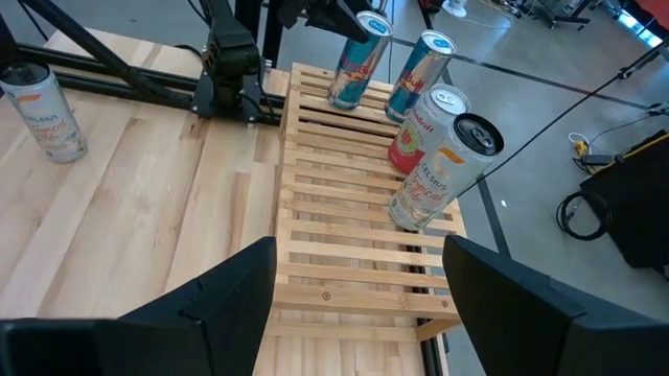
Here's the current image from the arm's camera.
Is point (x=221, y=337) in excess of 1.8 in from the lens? yes
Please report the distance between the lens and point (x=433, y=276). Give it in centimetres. 40.8
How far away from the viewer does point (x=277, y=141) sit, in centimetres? 68.1
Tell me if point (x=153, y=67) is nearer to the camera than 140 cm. yes
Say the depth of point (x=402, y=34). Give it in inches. 109.7
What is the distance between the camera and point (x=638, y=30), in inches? 175.4
